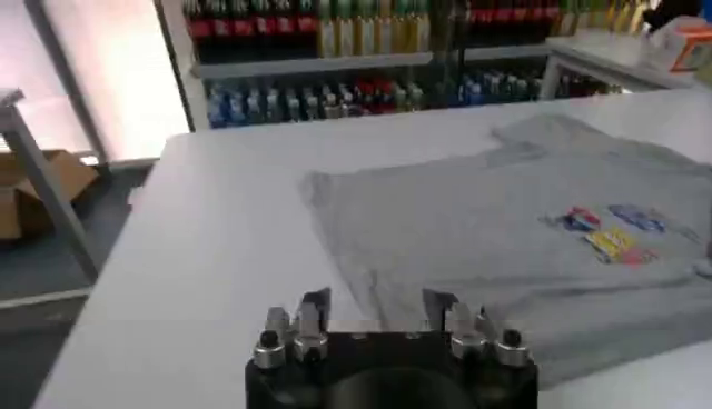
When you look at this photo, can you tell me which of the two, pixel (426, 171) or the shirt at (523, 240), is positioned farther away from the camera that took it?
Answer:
pixel (426, 171)
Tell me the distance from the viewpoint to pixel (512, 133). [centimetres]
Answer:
65.4 cm
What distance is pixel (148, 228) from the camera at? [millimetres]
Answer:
441 mm
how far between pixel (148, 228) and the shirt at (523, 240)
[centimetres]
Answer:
44.3 cm
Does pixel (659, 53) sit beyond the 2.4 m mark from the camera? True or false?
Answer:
false
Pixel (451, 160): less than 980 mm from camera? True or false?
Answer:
true
